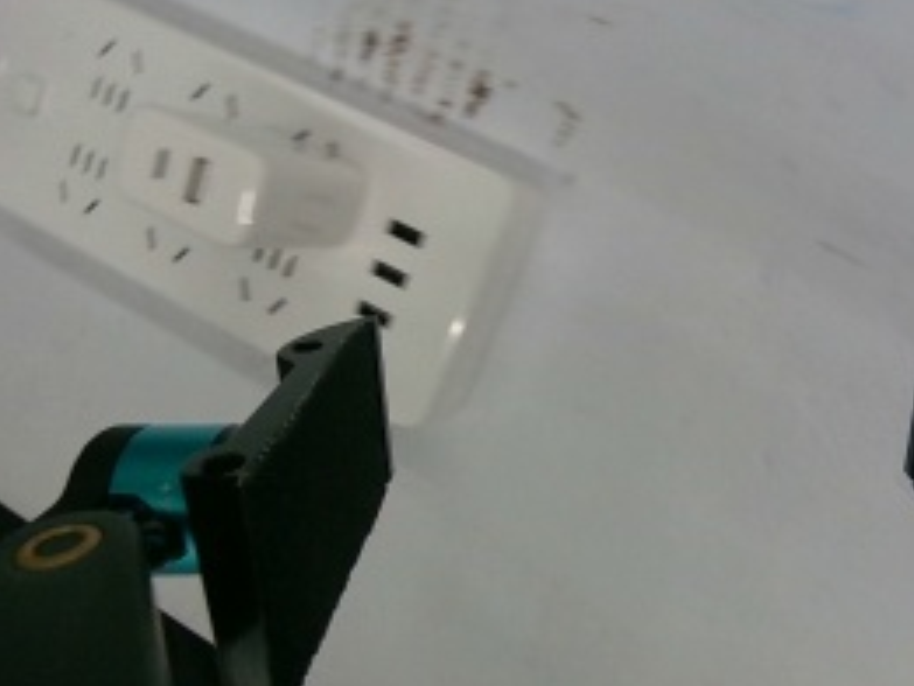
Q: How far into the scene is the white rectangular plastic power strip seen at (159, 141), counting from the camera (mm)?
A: 225 millimeters
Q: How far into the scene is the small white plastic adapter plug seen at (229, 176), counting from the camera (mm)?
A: 219 millimeters
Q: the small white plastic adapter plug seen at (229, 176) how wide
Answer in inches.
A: 1.3 inches
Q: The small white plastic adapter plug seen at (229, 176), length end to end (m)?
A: 0.070 meters
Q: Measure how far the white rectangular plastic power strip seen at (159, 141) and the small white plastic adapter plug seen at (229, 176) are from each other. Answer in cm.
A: 2.7 centimeters
